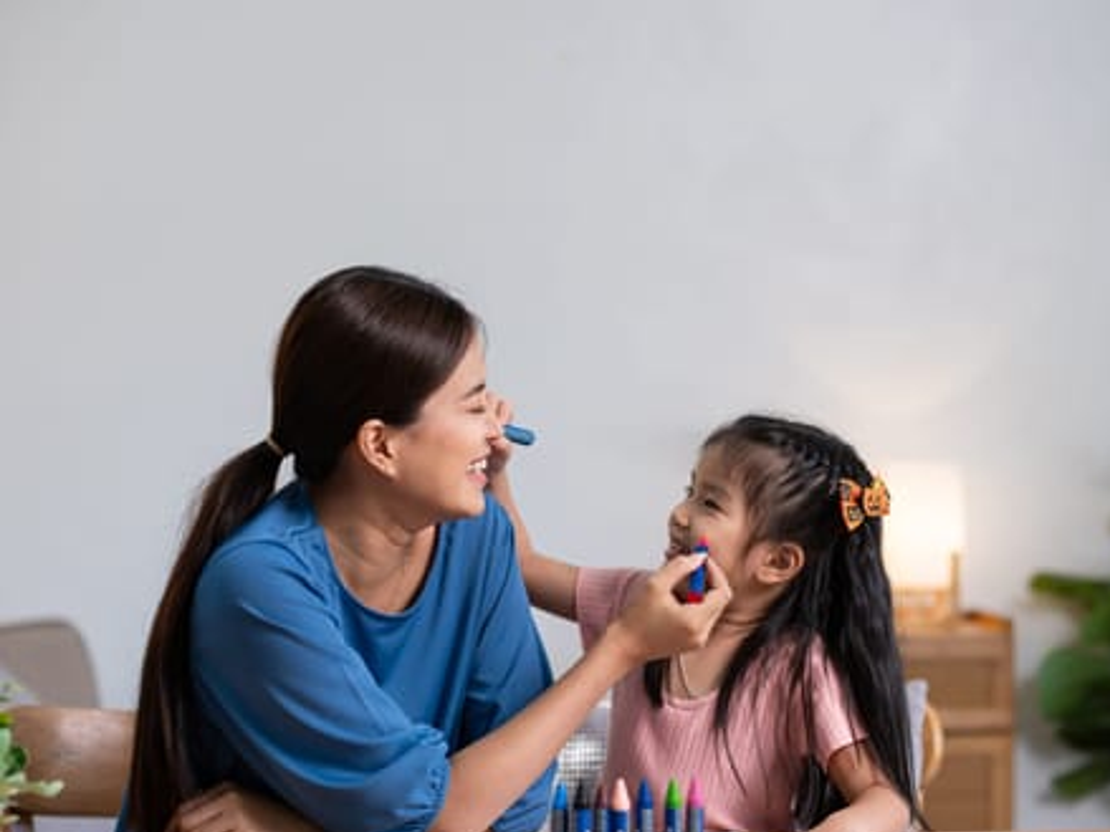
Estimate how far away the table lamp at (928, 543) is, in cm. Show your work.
Opposite edges: (923, 462), (928, 624)
Actual size ≈ 25.5 cm
Size in pixels = √((928 - 923)² + (624 - 462)²) = 162 px
Focal length ≈ 2870 px
Depth = focal length · actual size / size in pixels = 2870 · 25.5 / 162 = 451.8 cm
